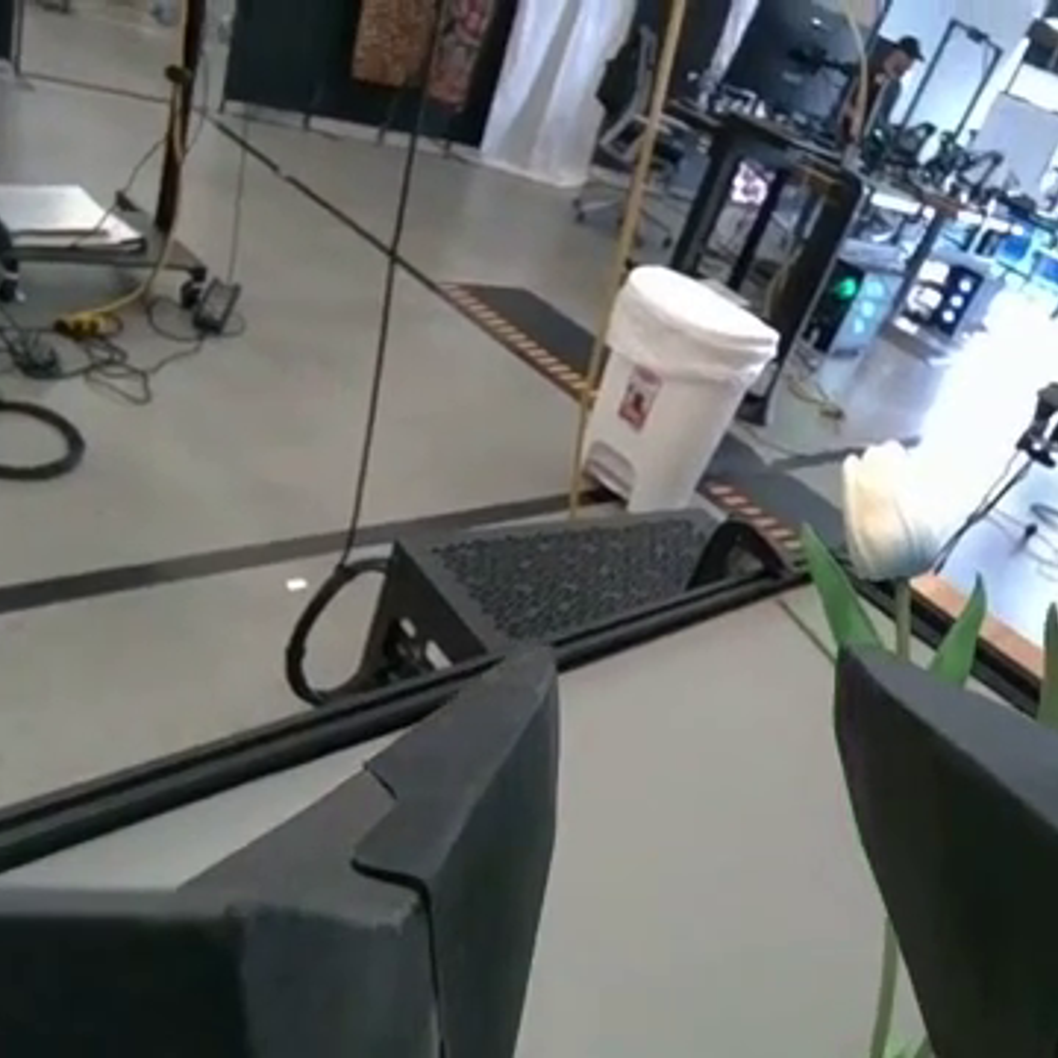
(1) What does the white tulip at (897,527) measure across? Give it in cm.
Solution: It's about 2.9cm across.
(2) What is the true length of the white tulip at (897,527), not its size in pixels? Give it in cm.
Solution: 4.2cm, roughly.
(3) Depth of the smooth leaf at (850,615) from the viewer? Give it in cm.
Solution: The depth is 31.4cm.
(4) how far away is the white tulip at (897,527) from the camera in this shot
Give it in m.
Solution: 0.307m or so.
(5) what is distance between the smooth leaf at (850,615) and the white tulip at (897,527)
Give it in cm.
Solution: Estimated: 3.3cm.
